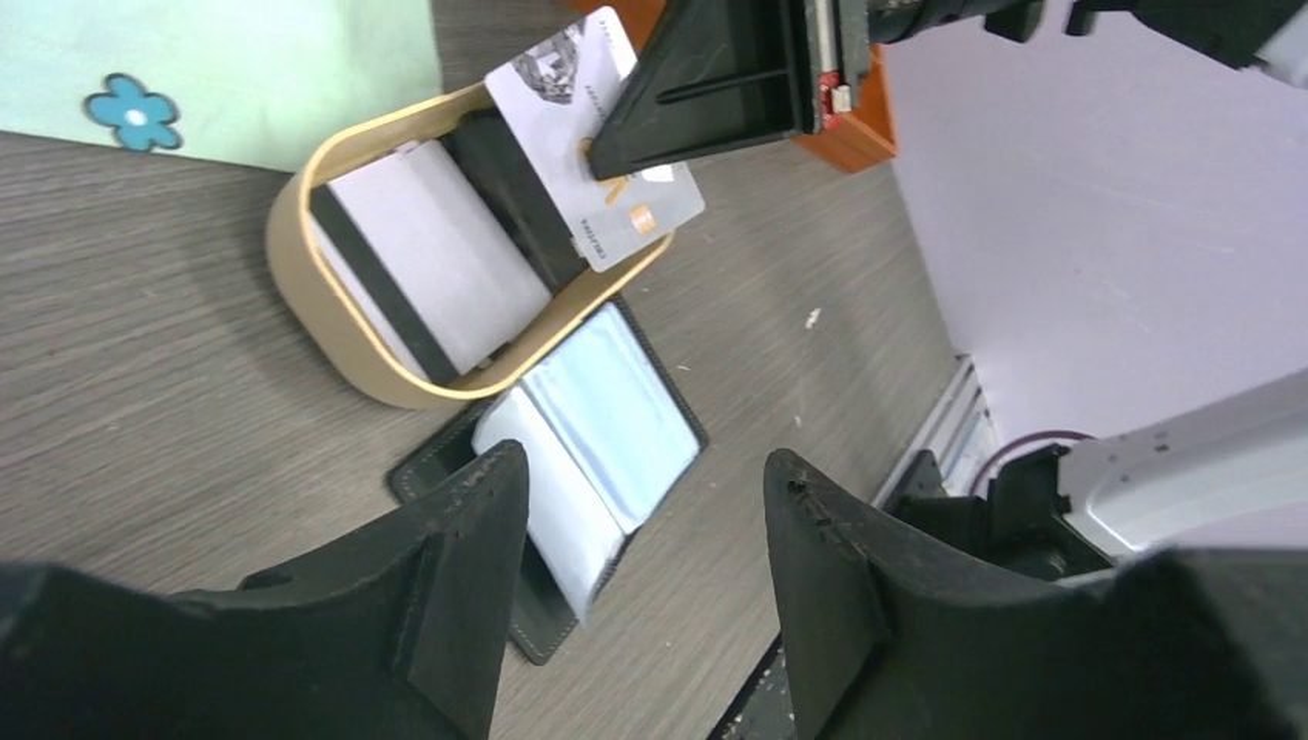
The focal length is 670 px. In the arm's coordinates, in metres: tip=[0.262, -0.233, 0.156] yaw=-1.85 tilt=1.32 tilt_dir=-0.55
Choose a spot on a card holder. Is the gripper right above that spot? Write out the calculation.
Card holder: at (542, 623)
Going straight down, the gripper lands at: (367, 509)
Error right in the image ≈ 0.079 m
Error up in the image ≈ -0.040 m
Image right, in the arm's axes = (cos(yaw), sin(yaw)) = (cos(-1.85), sin(-1.85)) = (-0.276, -0.961)
Image up, in the arm's axes = (-sin(yaw), cos(yaw)) = (0.961, -0.276)
Move = error right * image right + error up * image up = 0.079 * (-0.276, -0.961) + (-0.040) * (0.961, -0.276) = (-0.060, -0.065) m
Goal = tip + move = (0.262, -0.233) + (-0.060, -0.065) = (0.202, -0.298) m
Distance to move = sqrt((-0.060)^2 + (-0.065)^2) = 0.088 m
Lined up (within 0.02 m)? 0.088 >= 0.02, so no
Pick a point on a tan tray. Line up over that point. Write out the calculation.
Tan tray: at (310, 289)
Going straight down, the gripper lands at: (367, 509)
Error right in the image ≈ -0.043 m
Error up in the image ≈ 0.063 m
Image right, in the arm's axes = (cos(yaw), sin(yaw)) = (cos(-1.85), sin(-1.85)) = (-0.276, -0.961)
Image up, in the arm's axes = (-sin(yaw), cos(yaw)) = (0.961, -0.276)
Move = error right * image right + error up * image up = -0.043 * (-0.276, -0.961) + 0.063 * (0.961, -0.276) = (0.072, 0.024) m
Goal = tip + move = (0.262, -0.233) + (0.072, 0.024) = (0.334, -0.209) m
Distance to move = sqrt(0.072^2 + 0.024^2) = 0.076 m
Lined up already (within 0.02 m)? 0.076 >= 0.02, so no
